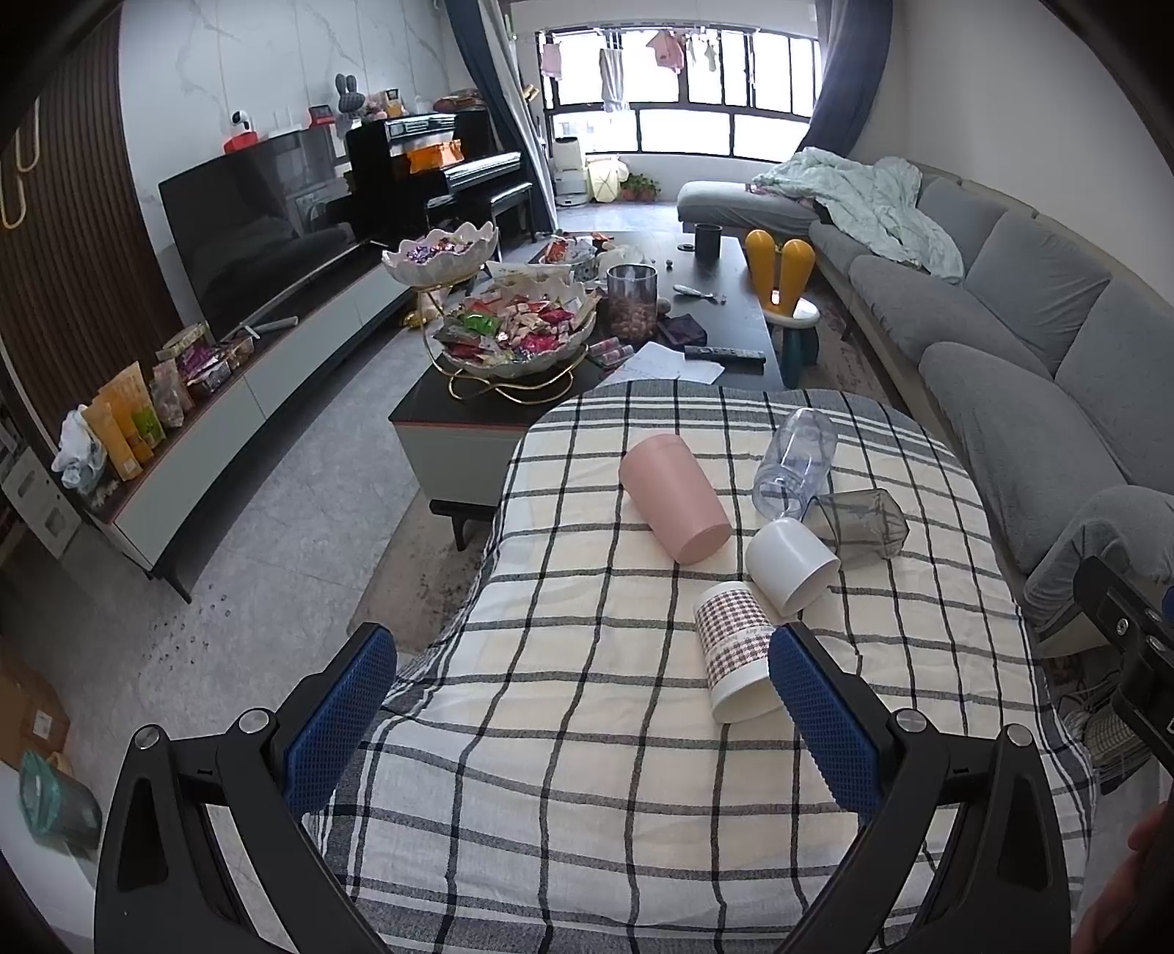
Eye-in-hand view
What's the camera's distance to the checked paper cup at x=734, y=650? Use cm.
28.4 cm or so.
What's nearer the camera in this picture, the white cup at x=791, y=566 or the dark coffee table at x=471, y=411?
That would be the white cup.
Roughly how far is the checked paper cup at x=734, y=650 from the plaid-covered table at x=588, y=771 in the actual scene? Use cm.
I get 13.7 cm.
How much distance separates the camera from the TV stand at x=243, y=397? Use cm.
Maybe 114.7 cm.
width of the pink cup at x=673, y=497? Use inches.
I'd put it at 2.7 in.
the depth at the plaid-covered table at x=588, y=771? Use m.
It's about 0.285 m away.
